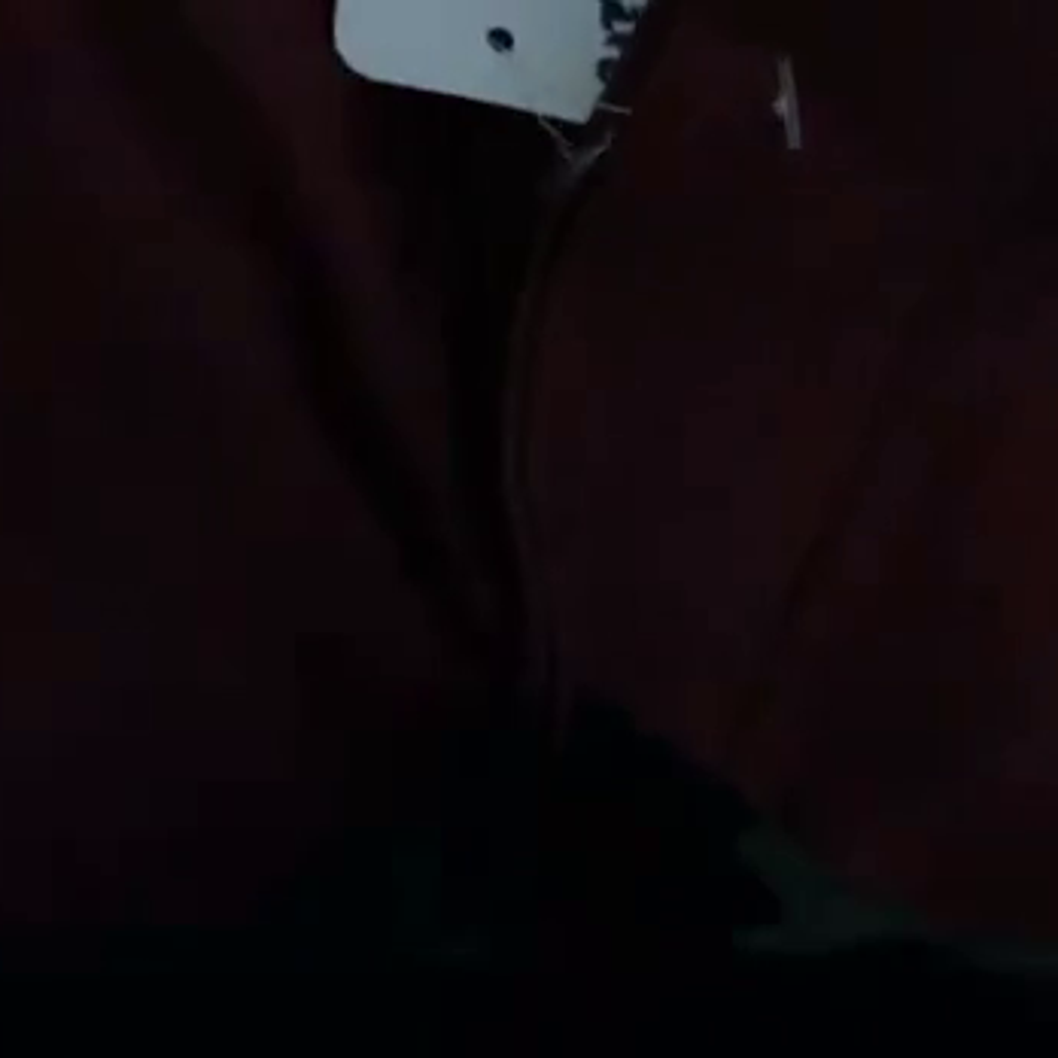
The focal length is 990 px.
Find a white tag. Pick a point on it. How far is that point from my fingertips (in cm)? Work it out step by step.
Where the fingertips would meet: at (546, 722), depth ≈ 10.9 cm
White tag: at (518, 56), depth ≈ 13.7 cm
Ahead = object depth - fingertip depth = 13.7 - 10.9 = 2.8 cm
Right of the fingertips ≈ -0.1 cm
Down from the fingertips ≈ -8.8 cm
Straight-line distance = sqrt(ahead^2 + right^2 + down^2) = sqrt(2.8^2 + (-0.1)^2 + (-8.8)^2) = 9.2 cm
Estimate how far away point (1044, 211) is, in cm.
14.9
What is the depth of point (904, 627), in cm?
14.6
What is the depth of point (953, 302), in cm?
14.7
